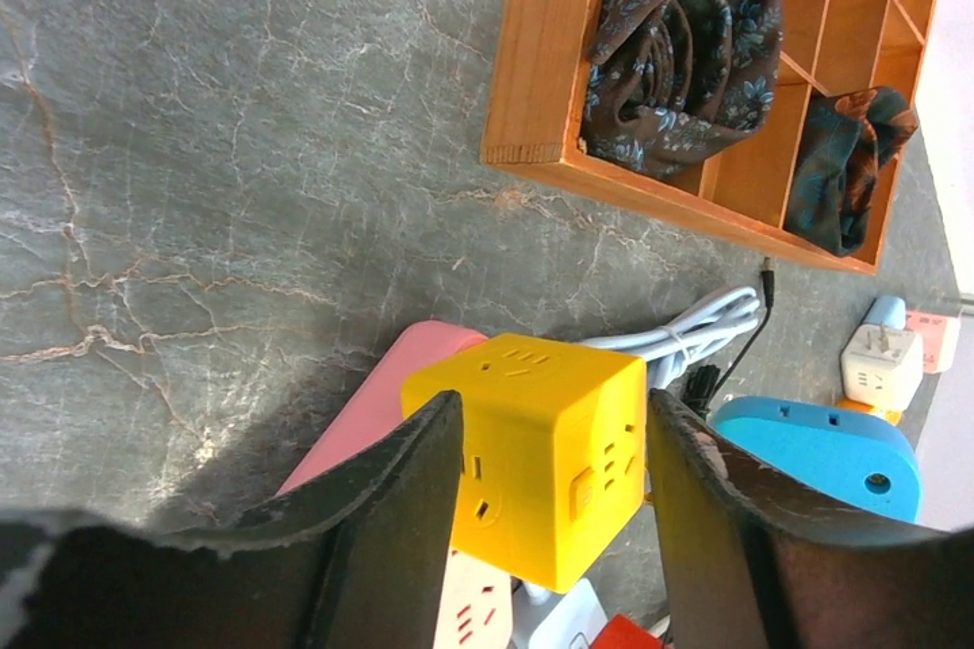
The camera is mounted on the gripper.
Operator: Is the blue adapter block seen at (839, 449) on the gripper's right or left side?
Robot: Right
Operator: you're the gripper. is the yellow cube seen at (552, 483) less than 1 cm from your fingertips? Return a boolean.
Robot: False
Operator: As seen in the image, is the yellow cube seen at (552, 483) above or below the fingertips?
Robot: Below
